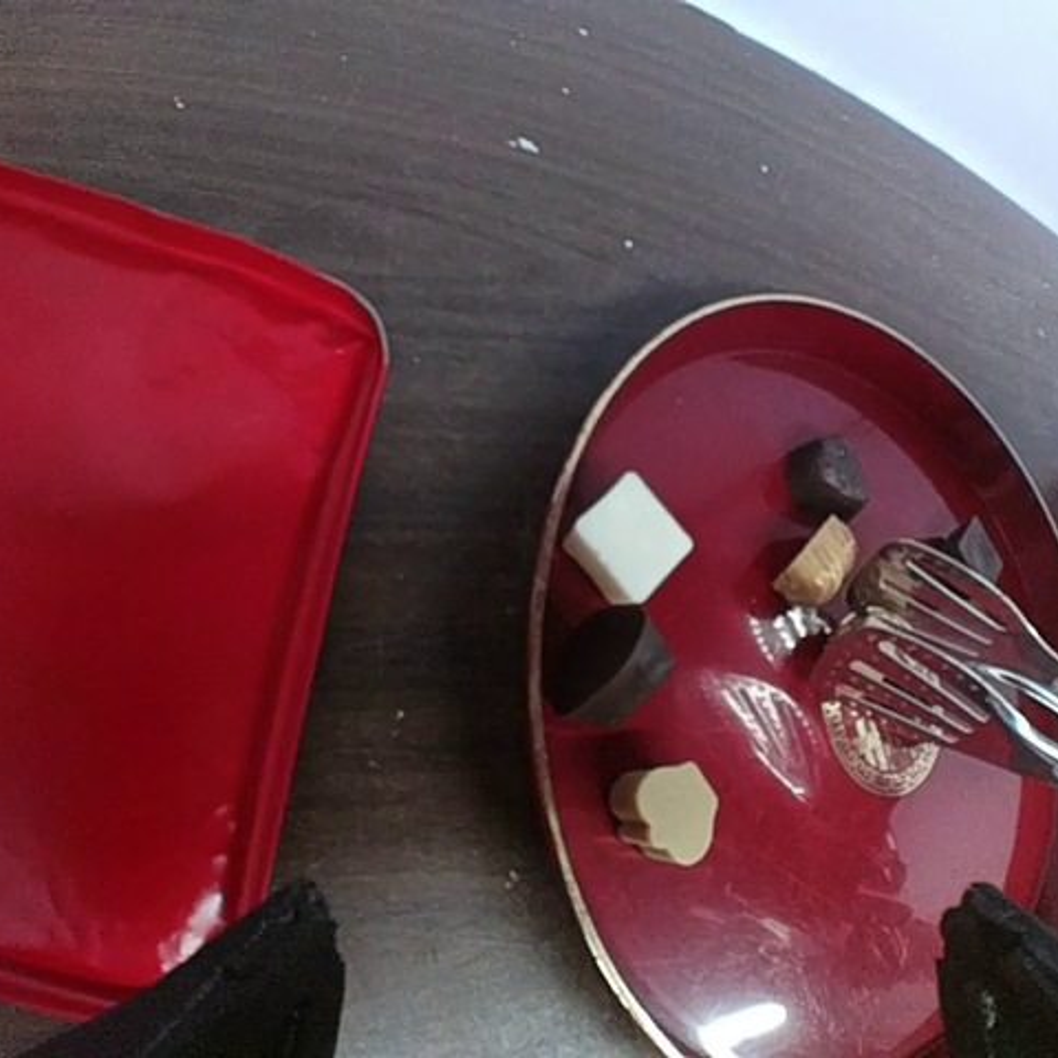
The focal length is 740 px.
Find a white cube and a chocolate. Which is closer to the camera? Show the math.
White cube: at (627, 541), depth ≈ 19.4 cm
Chocolate: at (618, 660), depth ≈ 17.1 cm
Comparison: 17.1 < 19.4
Closer: chocolate
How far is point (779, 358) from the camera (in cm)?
27.9
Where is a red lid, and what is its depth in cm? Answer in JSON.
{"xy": [146, 395], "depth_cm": 15.2}
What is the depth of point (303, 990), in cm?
8.1
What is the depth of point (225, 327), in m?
0.167
